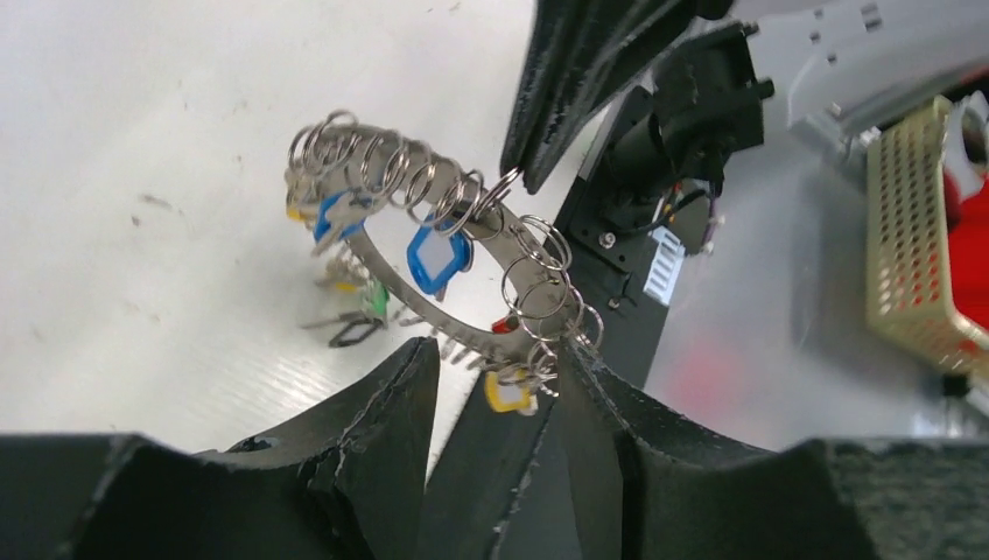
In the gripper's forward direction, the gap from the tips to the blue tag near (437,253) measures 4 cm.
Seen from the wrist camera, the blue tag near (437,253) is offset from the fingertips by 2 cm left.
The straight-line distance between the gripper tips and the yellow tag near (510,397) is 6 cm.
